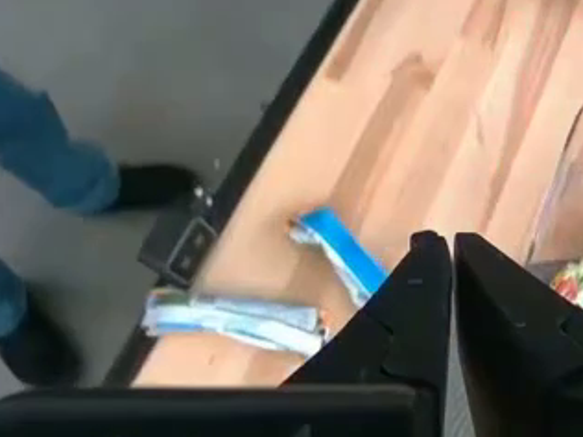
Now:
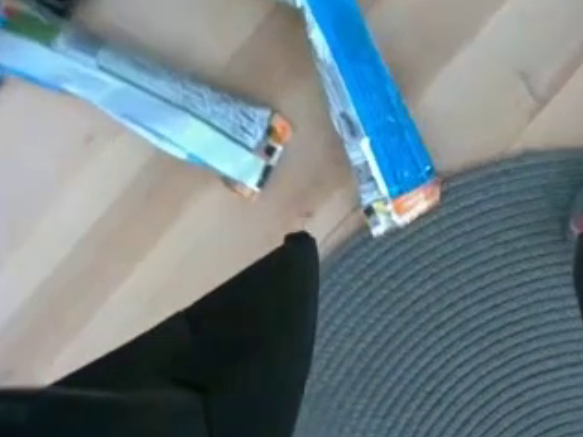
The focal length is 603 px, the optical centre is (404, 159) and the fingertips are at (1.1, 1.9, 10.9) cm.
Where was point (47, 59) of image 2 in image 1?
[187, 313]
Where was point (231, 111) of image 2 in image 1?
[295, 313]
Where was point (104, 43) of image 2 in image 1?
[215, 296]
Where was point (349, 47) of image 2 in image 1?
[352, 256]
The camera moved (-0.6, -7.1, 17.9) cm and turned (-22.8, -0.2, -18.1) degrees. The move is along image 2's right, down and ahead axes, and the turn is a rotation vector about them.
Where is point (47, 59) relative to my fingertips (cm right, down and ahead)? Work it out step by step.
Same point in image 1: (187, 313)
Lens distortion: small
Corrected for the turn = (187, 313) rotated by (22.8, 0.2, 18.1) degrees = (190, -2)
Parallax in x = 190 − 47 = 143 px
Pixels from centre = 190 − 404 = -214 px
Depth = (focal length × move right − pixels from centre × move ahead) ÷ parallax = (603 × (-0.6) − (-214) × 17.9) ÷ 143 = (-361.8 − (-3830.6)) ÷ 143 = 3468.8 ÷ 143 = 24.3 cm
Right of the camera = (x − centre x) × depth ÷ focal length = (47 − 404) × 24.3 ÷ 603 = -14.4 cm
Down from the camera = (y − centre y) × depth ÷ focal length = (59 − 159) × 24.3 ÷ 603 = -4.0 cm
From the fingertips = (right, down, depth) − fingertips = (-14.4, -4.0, 24.3) − (1.1, 1.9, 10.9) = (-15.5, -5.9, 13.4) cm
Would closing now pinch that exact spot? no
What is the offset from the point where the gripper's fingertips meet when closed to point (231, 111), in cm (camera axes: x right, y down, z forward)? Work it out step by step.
Same point in image 1: (295, 313)
Lens distortion: small
Corrected for the turn = (295, 313) rotated by (22.8, 0.2, 18.1) degrees = (294, 32)
Parallax in y = 32 − 111 = -79 px
Pixels from centre = 32 − 159 = -127 px
Depth = (focal length × move down − pixels from centre × move ahead) ÷ parallax = (603 × (-7.1) − (-127) × 17.9) ÷ (-79) = (-4281.3 − (-2273.3)) ÷ (-79) = -2008 ÷ (-79) = 25.4 cm
Right of the camera = (x − centre x) × depth ÷ focal length = (231 − 404) × 25.4 ÷ 603 = -7.3 cm
Down from the camera = (y − centre y) × depth ÷ focal length = (111 − 159) × 25.4 ÷ 603 = -2.0 cm
From the fingertips = (right, down, depth) − fingertips = (-7.3, -2.0, 25.4) − (1.1, 1.9, 10.9) = (-8.4, -3.9, 14.5) cm
Would closing now pinch that exact spot? no
